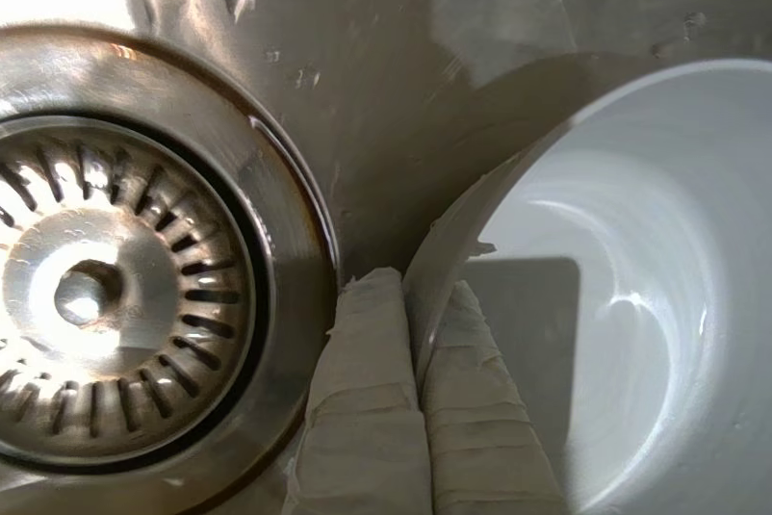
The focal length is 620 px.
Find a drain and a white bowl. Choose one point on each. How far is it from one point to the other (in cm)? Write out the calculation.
Drain: pixel (68, 291), depth: about 14.3 cm
White bowl: pixel (710, 267), depth: about 16.6 cm
Gap across the image: about 16.4 cm
Depth gap = 16.6 - 14.3 = 2.3 cm
Distance = sqrt(gap across the image^2 + depth gap^2) = sqrt(16.4^2 + 2.3^2) = 16.6 cm
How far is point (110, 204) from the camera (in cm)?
14.0
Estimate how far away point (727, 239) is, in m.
0.160
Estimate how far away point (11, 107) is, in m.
0.130
